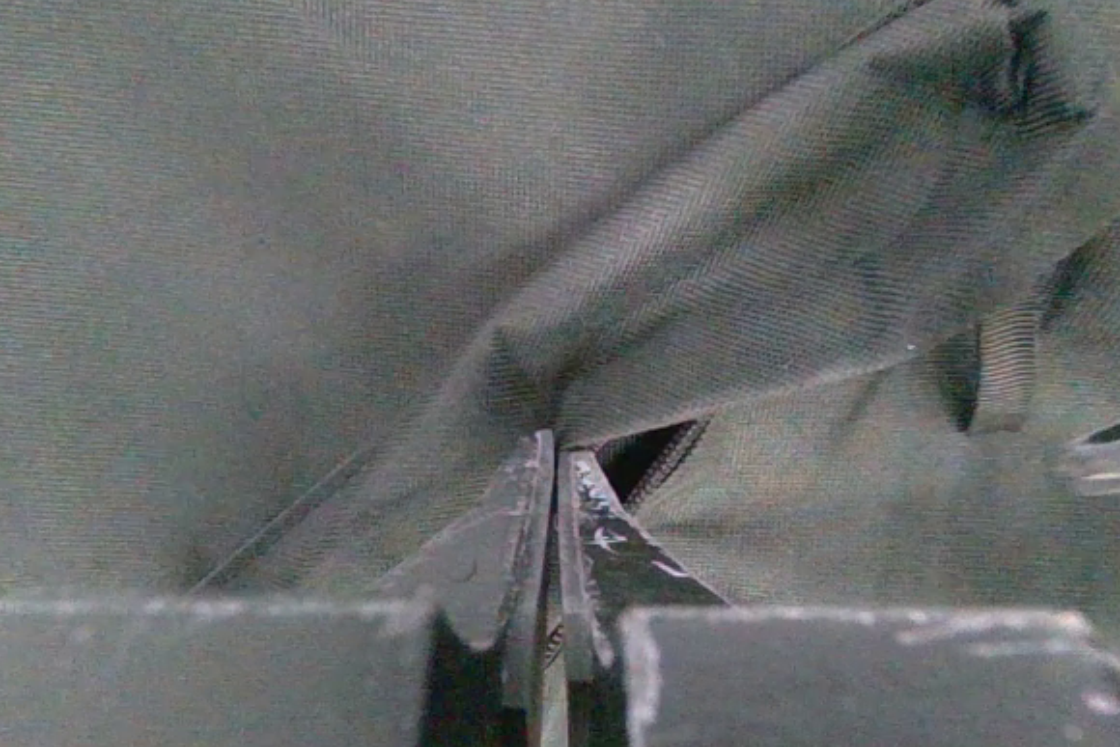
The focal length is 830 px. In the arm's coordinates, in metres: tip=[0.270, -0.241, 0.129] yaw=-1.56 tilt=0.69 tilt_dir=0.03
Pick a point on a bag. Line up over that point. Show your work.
Bag: at (228, 176)
Where the gripper would land: (559, 429)
Error right in the image ≈ -0.063 m
Error up in the image ≈ 0.051 m
Image right, in the arm's axes = (cos(yaw), sin(yaw)) = (cos(-1.56), sin(-1.56)) = (0.011, -1.000)
Image up, in the arm's axes = (-sin(yaw), cos(yaw)) = (1.000, 0.011)
Move = error right × image right + error up × image up = -0.063 × (0.011, -1.000) + 0.051 × (1.000, 0.011) = (0.050, 0.064) m
Goal = tip + move = (0.270, -0.241) + (0.050, 0.064) = (0.320, -0.177) m
Distance to move = √(0.050² + 0.064²) = 0.081 m
Lined up to begin with (within 0.02 m)? 0.081 ≥ 0.02, so no
